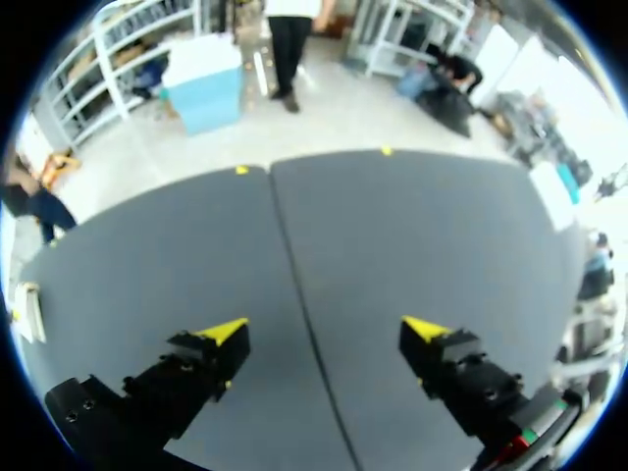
Q1. Based on this photo, what's the distance between the surface at (x=380, y=109) and the surface at (x=340, y=319)? No need to be exact. Answer in a sentence.
A1. From the surface at (x=380, y=109) to the surface at (x=340, y=319) it is 90 inches.

Q2. Based on this photo, what's the distance between the surface at (x=253, y=275) and the surface at (x=360, y=126)? No need to be exact. Answer in a sentence.
A2. From the surface at (x=253, y=275) to the surface at (x=360, y=126) it is 71 inches.

Q3. Based on this photo, what's the distance between the surface at (x=422, y=104) and the surface at (x=474, y=197)? No need to be exact. Answer in a sentence.
A3. From the surface at (x=422, y=104) to the surface at (x=474, y=197) it is 99 inches.

Q4. Give me the depth of the surface at (x=360, y=126). No need to be exact. Answer in a sentence.
A4. The distance from the camera to the surface at (x=360, y=126) is 64 inches.

Q5. which of the surface at (x=253, y=275) and the surface at (x=474, y=197) does the camera see from farther away
Answer in a sentence.
A5. Ranking the surface at (x=253, y=275) and the surface at (x=474, y=197) by depth, the farther comes out as the surface at (x=474, y=197).

Q6. Verify: the surface at (x=380, y=109) has smaller depth from the camera than the surface at (x=340, y=319). Write 1 for yes and 0 for no.
A6. 0

Q7. Tell me the distance from the viewpoint to the surface at (x=211, y=186). No need to be exact. Answer in a sentence.
A7. The picture puts the surface at (x=211, y=186) at a depth of 11 inches.

